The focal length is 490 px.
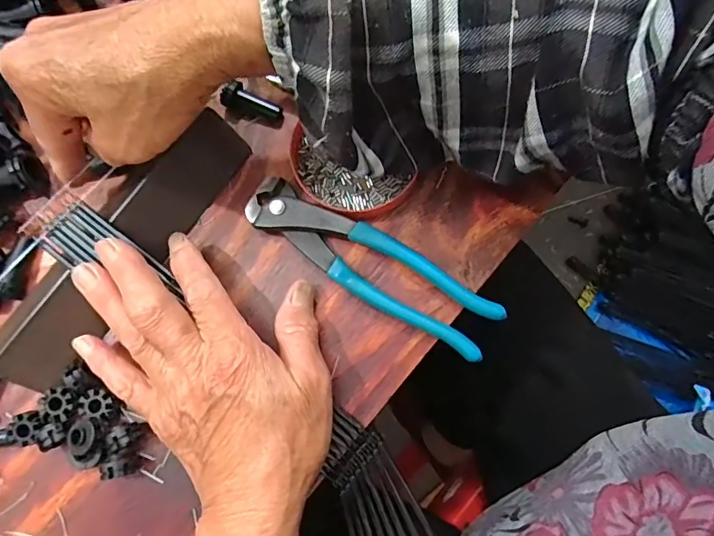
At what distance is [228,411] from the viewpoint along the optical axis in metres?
0.244

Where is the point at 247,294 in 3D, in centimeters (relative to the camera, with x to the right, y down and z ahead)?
(-6.7, 1.6, 30.4)

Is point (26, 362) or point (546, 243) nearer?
point (26, 362)

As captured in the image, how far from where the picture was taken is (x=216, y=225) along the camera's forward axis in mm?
315

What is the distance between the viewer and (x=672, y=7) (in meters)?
0.159

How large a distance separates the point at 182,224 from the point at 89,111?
9.7 cm

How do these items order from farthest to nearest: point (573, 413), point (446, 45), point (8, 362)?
point (573, 413)
point (8, 362)
point (446, 45)

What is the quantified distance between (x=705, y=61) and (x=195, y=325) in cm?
25.4

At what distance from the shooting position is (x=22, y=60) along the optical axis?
0.218 metres

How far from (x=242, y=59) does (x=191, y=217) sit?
0.127m

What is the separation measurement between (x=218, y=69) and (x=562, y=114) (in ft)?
0.492

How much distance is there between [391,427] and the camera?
0.860m

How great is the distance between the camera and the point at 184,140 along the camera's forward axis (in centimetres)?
31.3

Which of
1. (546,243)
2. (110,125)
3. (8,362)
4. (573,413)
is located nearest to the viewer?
(110,125)

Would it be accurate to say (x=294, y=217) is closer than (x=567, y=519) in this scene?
No

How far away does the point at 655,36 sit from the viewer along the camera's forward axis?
16.4cm

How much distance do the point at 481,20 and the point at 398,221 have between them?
0.443ft

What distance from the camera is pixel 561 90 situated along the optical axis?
19.4 centimetres

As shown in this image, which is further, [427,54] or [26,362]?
[26,362]

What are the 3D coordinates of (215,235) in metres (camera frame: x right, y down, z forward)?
(-0.089, -0.021, 0.314)

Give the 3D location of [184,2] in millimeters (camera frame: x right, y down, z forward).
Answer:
(-72, -111, 211)

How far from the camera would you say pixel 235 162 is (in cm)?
32.0
